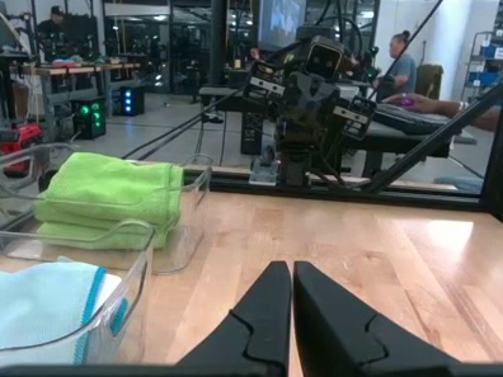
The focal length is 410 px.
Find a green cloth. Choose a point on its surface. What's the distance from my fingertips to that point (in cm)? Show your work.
Where the fingertips would meet: pixel (291, 282), depth ≈ 11.0 cm
Green cloth: pixel (104, 192), depth ≈ 49.8 cm
Forward = object depth - fingertip depth = 49.8 - 11.0 = 38.8 cm
Right of the fingertips ≈ -19.0 cm
Down from the fingertips ≈ -4.2 cm
Straight-line distance = √(forward² + right² + down²) = √(38.8² + (-19.0)² + (-4.2)²) = 43.4 cm
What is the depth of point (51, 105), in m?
4.125
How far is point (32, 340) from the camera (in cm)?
26.4
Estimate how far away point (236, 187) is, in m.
0.771
